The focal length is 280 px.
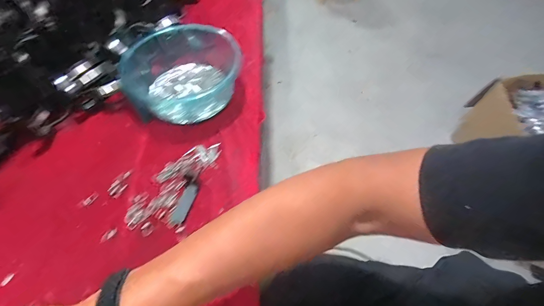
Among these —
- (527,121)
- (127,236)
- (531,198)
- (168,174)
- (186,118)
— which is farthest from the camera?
(527,121)

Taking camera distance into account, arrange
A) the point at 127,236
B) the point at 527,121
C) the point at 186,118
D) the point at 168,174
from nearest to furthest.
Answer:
1. the point at 127,236
2. the point at 168,174
3. the point at 186,118
4. the point at 527,121

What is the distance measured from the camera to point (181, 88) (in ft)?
1.934

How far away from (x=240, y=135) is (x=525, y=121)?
123.5cm

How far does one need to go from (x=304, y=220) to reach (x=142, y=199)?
318 millimetres

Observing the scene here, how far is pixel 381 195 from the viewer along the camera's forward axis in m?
0.236

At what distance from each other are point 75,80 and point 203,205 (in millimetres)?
358

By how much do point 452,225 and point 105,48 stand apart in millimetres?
659

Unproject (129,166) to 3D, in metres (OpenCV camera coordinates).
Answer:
(-0.247, 0.023, 0.489)

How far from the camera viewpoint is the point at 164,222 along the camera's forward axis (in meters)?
0.432

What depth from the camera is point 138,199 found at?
45.4 cm

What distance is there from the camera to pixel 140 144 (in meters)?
0.517

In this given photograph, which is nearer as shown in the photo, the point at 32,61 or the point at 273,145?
the point at 32,61

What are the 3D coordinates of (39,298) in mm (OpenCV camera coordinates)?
(-315, 197, 382)

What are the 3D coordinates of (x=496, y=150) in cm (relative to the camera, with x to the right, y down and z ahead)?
(17.7, -0.2, 22.3)

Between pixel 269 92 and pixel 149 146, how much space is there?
0.969m

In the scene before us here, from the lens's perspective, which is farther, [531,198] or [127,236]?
[127,236]

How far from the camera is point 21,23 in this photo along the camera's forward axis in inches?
20.84

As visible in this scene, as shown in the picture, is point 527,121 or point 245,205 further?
point 527,121

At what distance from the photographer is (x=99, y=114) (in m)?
0.564

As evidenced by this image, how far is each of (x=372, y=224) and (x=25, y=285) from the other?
469 millimetres

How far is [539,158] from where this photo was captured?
21.0 cm

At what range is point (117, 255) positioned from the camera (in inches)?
16.14
